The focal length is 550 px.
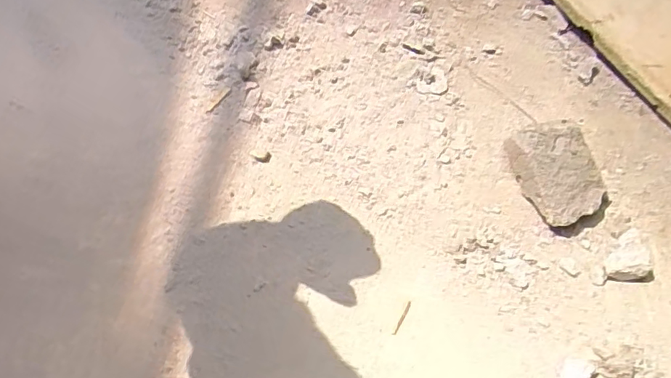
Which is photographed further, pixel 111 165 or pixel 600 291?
pixel 111 165

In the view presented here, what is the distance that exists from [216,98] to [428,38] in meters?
0.27

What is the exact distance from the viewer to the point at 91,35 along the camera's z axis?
0.64m

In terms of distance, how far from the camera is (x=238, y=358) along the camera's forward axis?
446mm

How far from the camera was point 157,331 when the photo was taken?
45.5 cm

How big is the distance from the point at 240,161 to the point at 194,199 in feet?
0.20

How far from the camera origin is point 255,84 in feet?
2.03

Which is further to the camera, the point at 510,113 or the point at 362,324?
the point at 510,113

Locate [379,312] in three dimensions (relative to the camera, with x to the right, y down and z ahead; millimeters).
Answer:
(38, 106, 474)

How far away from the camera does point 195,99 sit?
0.60 metres

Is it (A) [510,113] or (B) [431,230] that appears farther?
(A) [510,113]

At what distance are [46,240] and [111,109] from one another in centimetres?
15.6

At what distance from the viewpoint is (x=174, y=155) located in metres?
0.56

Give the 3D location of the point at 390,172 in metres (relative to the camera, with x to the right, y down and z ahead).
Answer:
(0.056, -0.017, 0.558)

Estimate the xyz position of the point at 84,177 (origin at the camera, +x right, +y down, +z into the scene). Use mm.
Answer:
(-246, -12, 538)

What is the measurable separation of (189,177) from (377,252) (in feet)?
0.66

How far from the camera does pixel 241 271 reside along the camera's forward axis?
19.11 inches

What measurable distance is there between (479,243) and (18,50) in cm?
55.2

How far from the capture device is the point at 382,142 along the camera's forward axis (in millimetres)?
577

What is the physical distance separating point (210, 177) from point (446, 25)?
1.162 ft

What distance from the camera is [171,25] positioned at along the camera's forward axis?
663 mm

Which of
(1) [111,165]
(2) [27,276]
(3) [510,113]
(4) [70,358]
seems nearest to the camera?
(4) [70,358]

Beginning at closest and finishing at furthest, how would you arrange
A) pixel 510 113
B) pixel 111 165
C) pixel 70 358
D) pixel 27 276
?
pixel 70 358 < pixel 27 276 < pixel 111 165 < pixel 510 113
